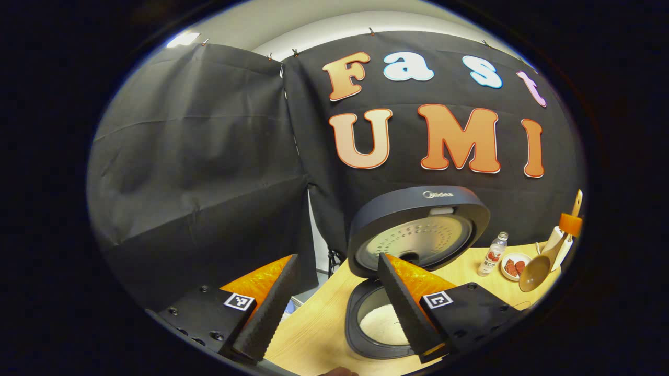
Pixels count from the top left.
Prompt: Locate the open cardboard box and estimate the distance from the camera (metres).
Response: not in view

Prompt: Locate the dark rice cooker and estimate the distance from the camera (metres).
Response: column 417, row 230, 0.222 m

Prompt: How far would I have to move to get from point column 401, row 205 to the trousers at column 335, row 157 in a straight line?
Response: can't see any trousers

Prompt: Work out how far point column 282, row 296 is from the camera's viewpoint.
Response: 0.090 m

